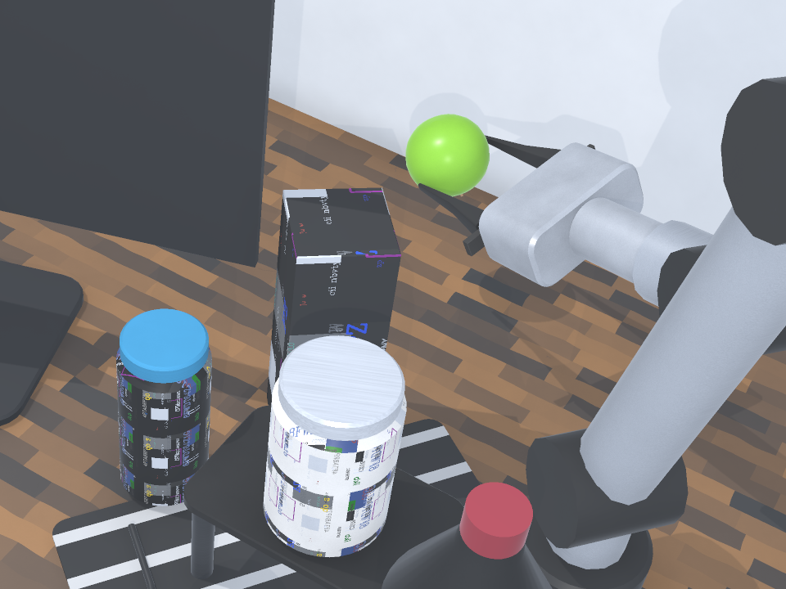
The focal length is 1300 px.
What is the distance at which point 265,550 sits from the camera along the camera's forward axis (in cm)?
82.0

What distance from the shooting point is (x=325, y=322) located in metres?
0.88

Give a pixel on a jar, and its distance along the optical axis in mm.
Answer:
(163, 404), 851 mm

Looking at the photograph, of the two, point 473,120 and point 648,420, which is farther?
point 473,120

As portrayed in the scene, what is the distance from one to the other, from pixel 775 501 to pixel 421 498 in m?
0.31

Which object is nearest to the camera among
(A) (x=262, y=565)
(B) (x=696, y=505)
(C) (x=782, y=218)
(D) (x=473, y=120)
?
(C) (x=782, y=218)

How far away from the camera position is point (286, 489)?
781 mm

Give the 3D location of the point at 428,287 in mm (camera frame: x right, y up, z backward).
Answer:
(31, 6, -1140)

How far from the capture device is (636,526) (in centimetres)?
85.3

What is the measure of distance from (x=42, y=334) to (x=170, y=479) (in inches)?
7.87

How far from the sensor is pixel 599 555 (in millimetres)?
881

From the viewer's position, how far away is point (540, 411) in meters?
1.05

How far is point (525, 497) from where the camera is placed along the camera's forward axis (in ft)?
1.89

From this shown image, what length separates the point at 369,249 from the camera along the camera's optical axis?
84.3 centimetres

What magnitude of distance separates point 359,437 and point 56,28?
0.32 m

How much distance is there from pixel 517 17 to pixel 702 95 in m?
0.17

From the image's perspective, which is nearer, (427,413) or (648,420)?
(648,420)

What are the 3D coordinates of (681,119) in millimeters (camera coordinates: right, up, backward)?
(244, 148, -1099)
